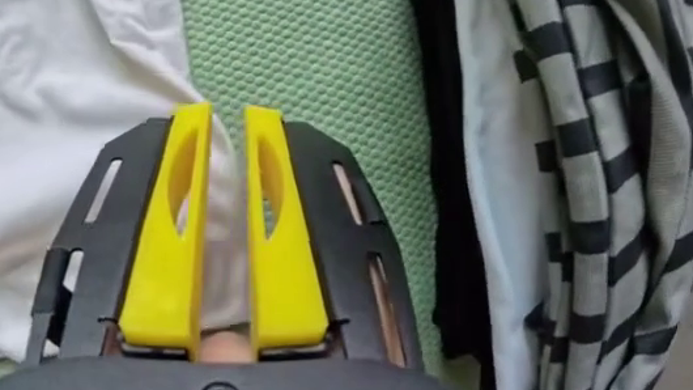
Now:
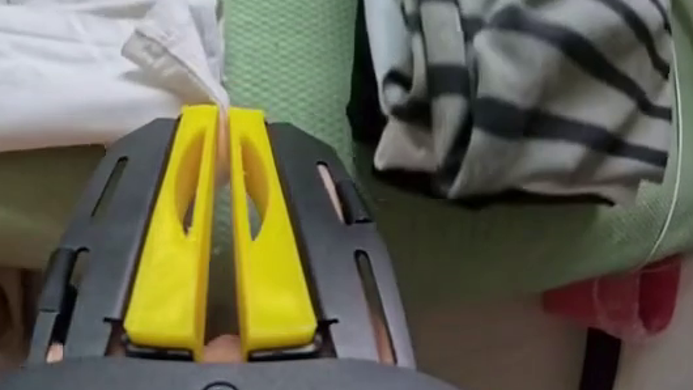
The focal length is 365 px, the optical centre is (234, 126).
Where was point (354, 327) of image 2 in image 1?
moved
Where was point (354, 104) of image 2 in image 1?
[440, 320]
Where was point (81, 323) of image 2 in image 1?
on the gripper
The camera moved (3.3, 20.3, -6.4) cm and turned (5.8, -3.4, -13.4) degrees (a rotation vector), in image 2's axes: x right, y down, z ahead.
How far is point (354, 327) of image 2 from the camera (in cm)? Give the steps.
Match in image 1: it moved, so can't triangulate
Depth ~ 6.0 cm
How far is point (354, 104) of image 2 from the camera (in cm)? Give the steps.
Match in image 1: (440, 320)
Lens distortion: too large to triangulate
Depth ~ 25.2 cm
